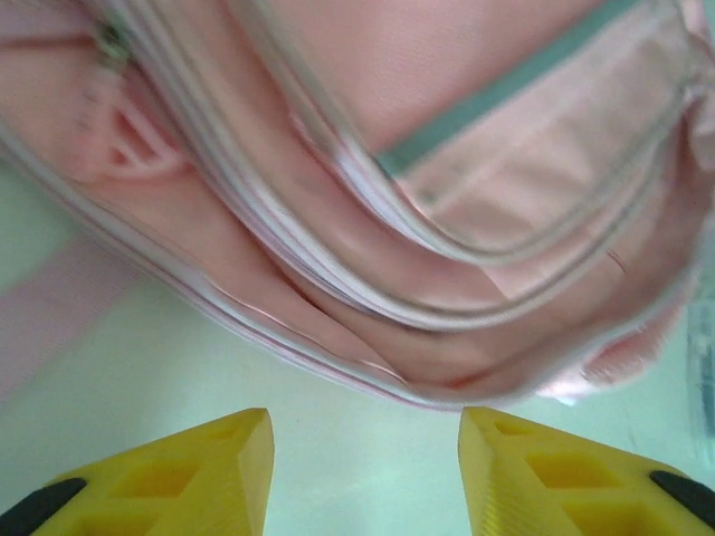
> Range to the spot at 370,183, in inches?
~5.1 inches.
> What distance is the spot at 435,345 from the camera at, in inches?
~6.4 inches.
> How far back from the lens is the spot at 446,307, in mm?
~152 millimetres.
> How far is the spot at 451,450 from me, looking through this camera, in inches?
~8.8 inches.
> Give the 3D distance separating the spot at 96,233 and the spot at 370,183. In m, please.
~0.086 metres.
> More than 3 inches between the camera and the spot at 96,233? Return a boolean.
True
